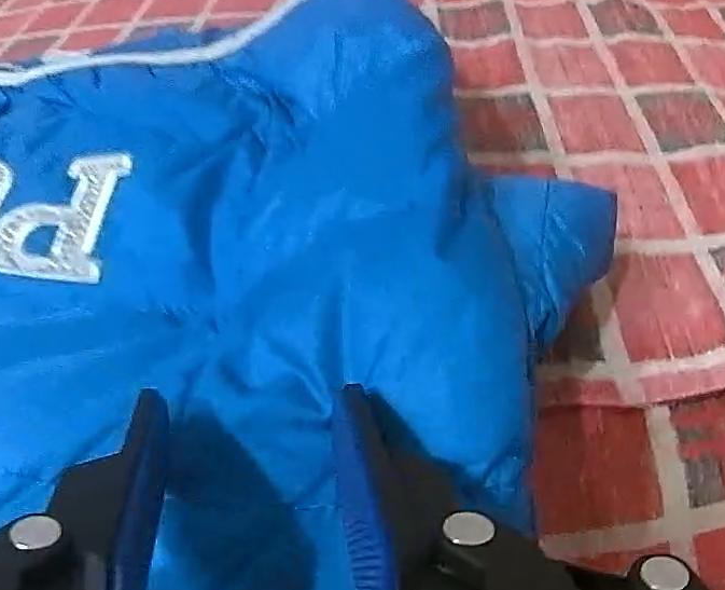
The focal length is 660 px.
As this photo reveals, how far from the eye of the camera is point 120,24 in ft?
1.284

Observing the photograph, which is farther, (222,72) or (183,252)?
(222,72)

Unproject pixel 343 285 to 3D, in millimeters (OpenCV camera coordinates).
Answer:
(-4, -2, 147)

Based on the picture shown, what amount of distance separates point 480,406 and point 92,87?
0.202m

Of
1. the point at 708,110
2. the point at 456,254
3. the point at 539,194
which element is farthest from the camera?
the point at 708,110

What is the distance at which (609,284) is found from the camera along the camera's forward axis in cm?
21.8

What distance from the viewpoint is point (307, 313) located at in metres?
0.145

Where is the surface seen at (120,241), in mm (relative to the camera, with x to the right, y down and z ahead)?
(-72, -16, 187)

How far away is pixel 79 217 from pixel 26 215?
0.063 ft

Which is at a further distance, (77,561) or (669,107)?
(669,107)

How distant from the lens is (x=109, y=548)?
0.075 metres

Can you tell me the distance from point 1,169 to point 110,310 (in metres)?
0.084

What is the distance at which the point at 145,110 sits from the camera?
227 mm

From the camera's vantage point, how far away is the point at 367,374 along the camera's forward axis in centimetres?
13.6

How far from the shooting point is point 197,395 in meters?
0.142

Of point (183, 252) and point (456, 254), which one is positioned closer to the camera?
point (456, 254)

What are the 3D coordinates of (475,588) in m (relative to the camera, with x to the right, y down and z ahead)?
(0.015, 0.036, 0.076)

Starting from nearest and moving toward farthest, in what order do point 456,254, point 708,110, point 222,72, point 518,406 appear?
point 518,406 → point 456,254 → point 222,72 → point 708,110

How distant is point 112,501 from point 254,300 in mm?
80

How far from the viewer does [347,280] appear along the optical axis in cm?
14.7

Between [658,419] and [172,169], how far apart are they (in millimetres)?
171

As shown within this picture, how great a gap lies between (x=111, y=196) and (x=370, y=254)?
97mm

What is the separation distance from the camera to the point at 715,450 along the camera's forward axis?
0.173m
